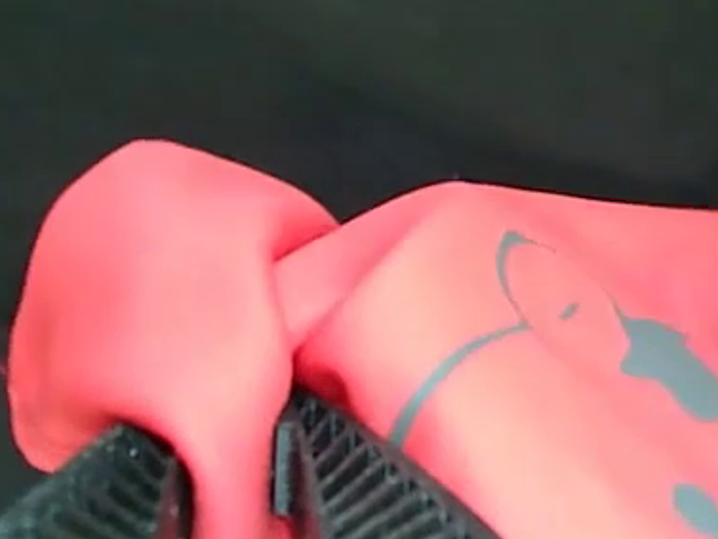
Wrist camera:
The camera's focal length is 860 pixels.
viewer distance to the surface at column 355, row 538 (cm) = 9.4
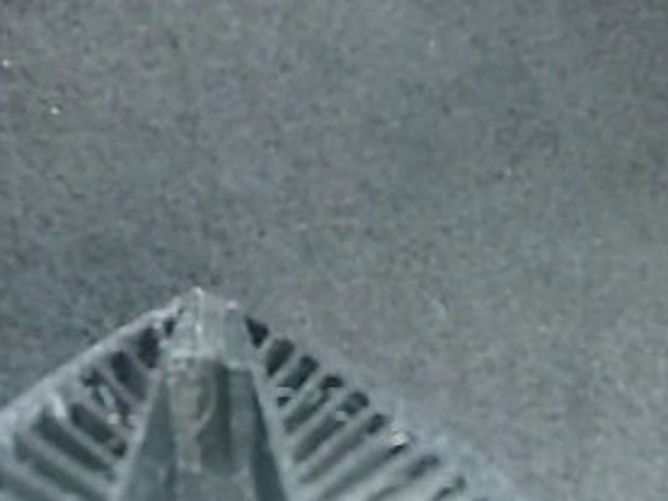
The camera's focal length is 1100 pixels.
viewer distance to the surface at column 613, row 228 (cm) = 15.3
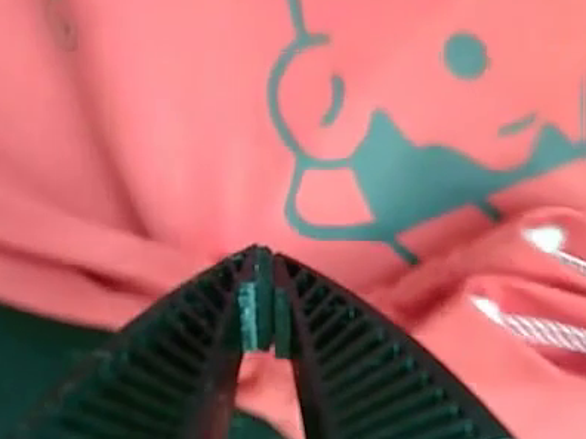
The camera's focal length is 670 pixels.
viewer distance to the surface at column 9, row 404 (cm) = 18.0
